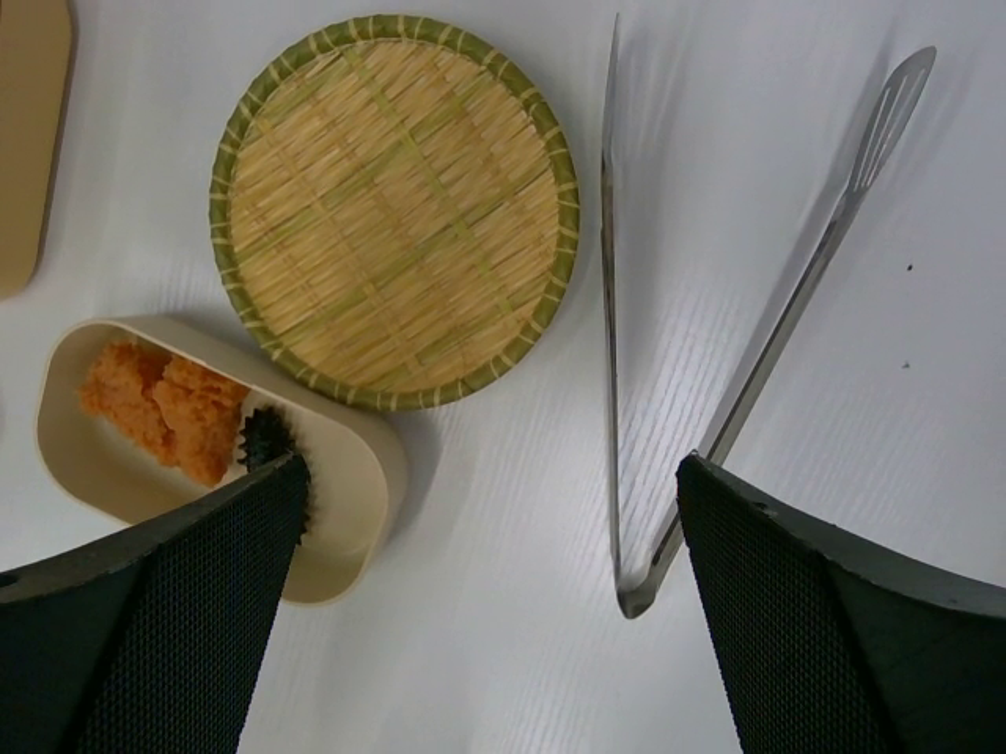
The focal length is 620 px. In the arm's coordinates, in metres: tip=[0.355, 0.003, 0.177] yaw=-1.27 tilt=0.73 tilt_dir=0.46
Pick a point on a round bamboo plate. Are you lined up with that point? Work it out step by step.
Round bamboo plate: at (396, 200)
Where the gripper would land if lowered vertically: (538, 374)
Gap right in the picture ≈ -0.068 m
Gap up in the picture ≈ 0.084 m
Picture right, in the arm's axes = (cos(yaw), sin(yaw)) = (cos(-1.27), sin(-1.27)) = (0.296, -0.955)
Picture up, in the arm's axes = (-sin(yaw), cos(yaw)) = (0.955, 0.296)
Move = gap right × picture right + gap up × picture up = -0.068 × (0.296, -0.955) + 0.084 × (0.955, 0.296) = (0.060, 0.090) m
Goal = tip + move = (0.355, 0.003) + (0.060, 0.090) = (0.415, 0.093) m
Distance to move = √(0.060² + 0.090²) = 0.108 m
Lined up (within 0.02 m)? 0.108 ≥ 0.02, so no
